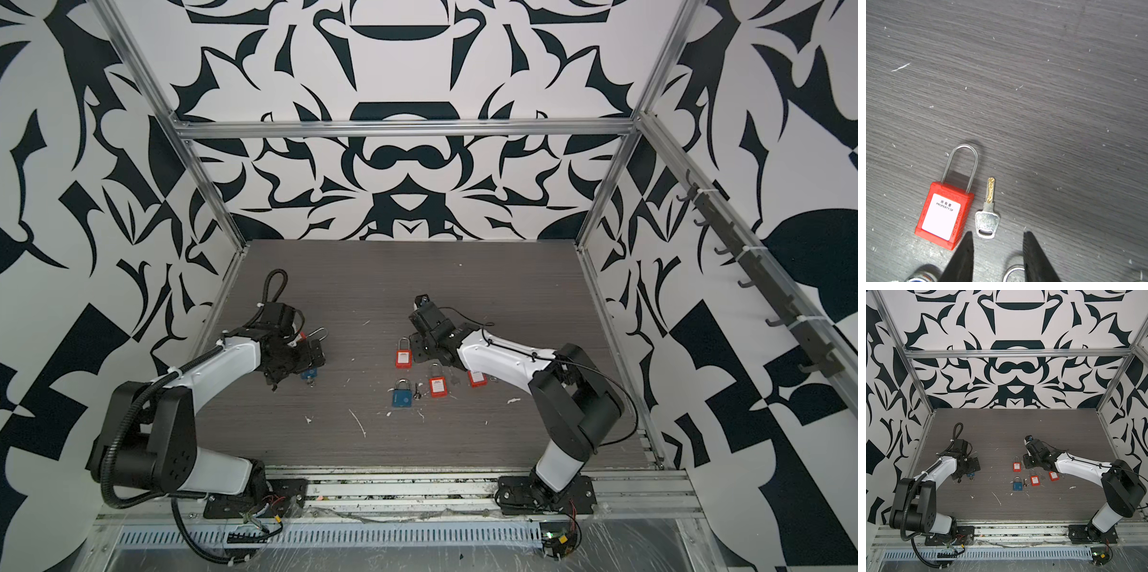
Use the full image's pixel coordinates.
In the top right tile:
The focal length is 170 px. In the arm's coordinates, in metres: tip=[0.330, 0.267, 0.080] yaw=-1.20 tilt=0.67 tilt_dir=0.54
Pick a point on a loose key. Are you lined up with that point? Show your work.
Loose key: at (988, 213)
Spot straight below the gripper: (1007, 214)
Error right in the image ≈ -0.018 m
Error up in the image ≈ 0.001 m
Image right, in the arm's axes = (cos(yaw), sin(yaw)) = (cos(-1.20), sin(-1.20)) = (0.362, -0.932)
Image up, in the arm's axes = (-sin(yaw), cos(yaw)) = (0.932, 0.362)
Move = error right * image right + error up * image up = -0.018 * (0.362, -0.932) + 0.001 * (0.932, 0.362) = (-0.006, 0.017) m
Target = tip + move = (0.330, 0.267) + (-0.006, 0.017) = (0.324, 0.284) m
Length of the move = sqrt((-0.006)^2 + 0.017^2) = 0.018 m
Lined up (within 0.02 m)? 0.018 < 0.02, so yes
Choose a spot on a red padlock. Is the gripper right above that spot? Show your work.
Red padlock: at (944, 215)
Spot straight below the gripper: (1007, 214)
Error right in the image ≈ -0.053 m
Error up in the image ≈ 0.001 m
Image right, in the arm's axes = (cos(yaw), sin(yaw)) = (cos(-1.20), sin(-1.20)) = (0.362, -0.932)
Image up, in the arm's axes = (-sin(yaw), cos(yaw)) = (0.932, 0.362)
Move = error right * image right + error up * image up = -0.053 * (0.362, -0.932) + 0.001 * (0.932, 0.362) = (-0.018, 0.050) m
Target = tip + move = (0.330, 0.267) + (-0.018, 0.050) = (0.312, 0.317) m
Length of the move = sqrt((-0.018)^2 + 0.050^2) = 0.053 m
Lined up (within 0.02 m)? 0.053 >= 0.02, so no
